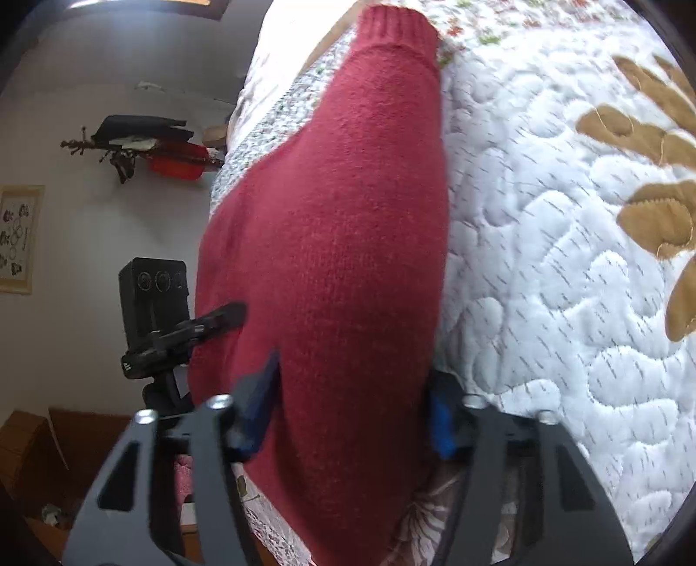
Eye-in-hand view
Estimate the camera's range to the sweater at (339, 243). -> 8.4 cm
